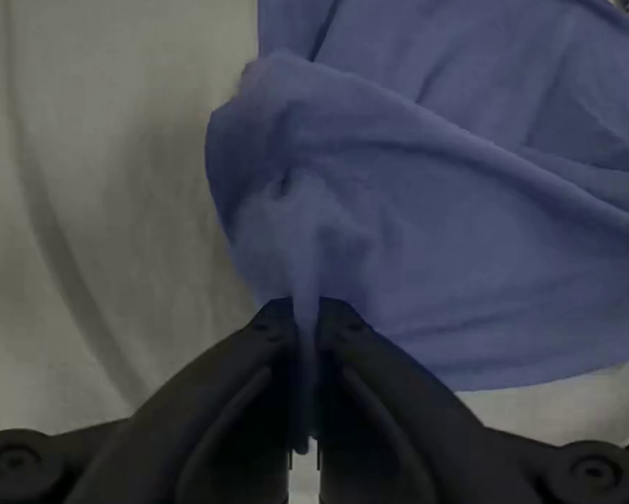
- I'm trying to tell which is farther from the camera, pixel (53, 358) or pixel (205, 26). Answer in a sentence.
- Pixel (205, 26) is the more distant one.
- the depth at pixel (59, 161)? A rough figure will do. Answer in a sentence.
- I'd say 15 cm.
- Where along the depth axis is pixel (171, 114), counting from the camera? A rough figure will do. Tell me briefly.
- 17 cm from the camera.
